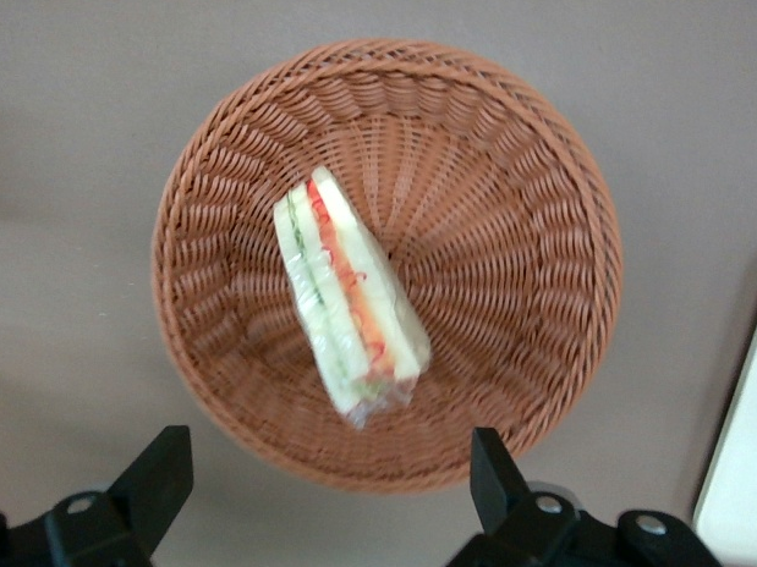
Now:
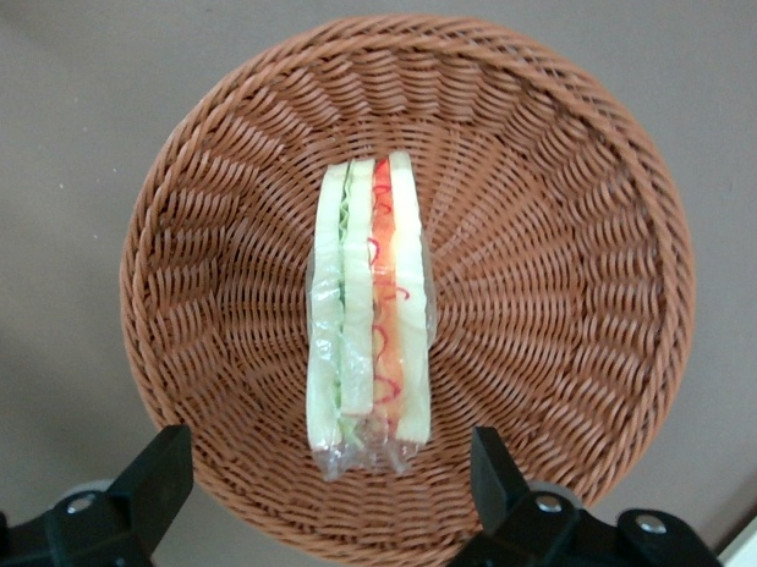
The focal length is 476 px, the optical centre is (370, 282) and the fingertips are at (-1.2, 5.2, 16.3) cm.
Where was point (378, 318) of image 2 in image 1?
[351, 303]
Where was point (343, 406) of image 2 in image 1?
[348, 376]
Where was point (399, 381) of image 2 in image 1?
[380, 340]
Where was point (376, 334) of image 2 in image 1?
[354, 315]
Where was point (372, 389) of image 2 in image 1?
[363, 355]
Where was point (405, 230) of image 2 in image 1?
[344, 227]
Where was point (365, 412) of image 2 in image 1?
[364, 373]
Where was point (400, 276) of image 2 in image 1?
[354, 264]
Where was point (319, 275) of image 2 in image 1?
[299, 290]
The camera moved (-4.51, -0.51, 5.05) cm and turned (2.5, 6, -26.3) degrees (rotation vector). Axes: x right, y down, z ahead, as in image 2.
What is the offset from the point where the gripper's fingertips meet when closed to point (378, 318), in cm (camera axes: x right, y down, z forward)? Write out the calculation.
In image 1: (351, 303)
Lens distortion: small
Without the rotation = (351, 303) rotated by (-2.5, -6, 26.3) degrees = (290, 301)
Shift in x = 290 − 378 = -88 px
Pixels from centre = 290 − 370 = -80 px
Depth = (focal length × move right − pixels from centre × move ahead) ÷ shift = (476 × (-4.51) − (-80) × 5.05) ÷ (-88) = (-2146.76 − (-404)) ÷ (-88) = -1742.76 ÷ (-88) = 19.8 cm
Right of the camera = (x − centre x) × depth ÷ focal length = (378 − 370) × 19.8 ÷ 476 = 0.3 cm
Down from the camera = (y − centre y) × depth ÷ focal length = (318 − 282) × 19.8 ÷ 476 = 1.5 cm
Offset = (right, down, depth) − fingertips = (0.3, 1.5, 19.8) − (-1.2, 5.2, 16.3) = (1.5, -3.7, 3.5) cm
Between the fingers? no
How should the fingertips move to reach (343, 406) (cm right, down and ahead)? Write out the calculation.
In image 1: (348, 376)
Lens distortion: small
Without the rotation = (348, 376) rotated by (-2.5, -6, 26.3) degrees = (254, 367)
Shift in x = 254 − 343 = -89 px
Pixels from centre = 254 − 370 = -116 px
Depth = (focal length × move right − pixels from centre × move ahead) ÷ shift = (476 × (-4.51) − (-116) × 5.05) ÷ (-89) = (-2146.76 − (-585.8)) ÷ (-89) = -1560.96 ÷ (-89) = 17.5 cm
Right of the camera = (x − centre x) × depth ÷ focal length = (343 − 370) × 17.5 ÷ 476 = -1.0 cm
Down from the camera = (y − centre y) × depth ÷ focal length = (406 − 282) × 17.5 ÷ 476 = 4.6 cm
Offset = (right, down, depth) − fingertips = (-1.0, 4.6, 17.5) − (-1.2, 5.2, 16.3) = (0.2, -0.6, 1.2) cm
Between the fingers? maybe
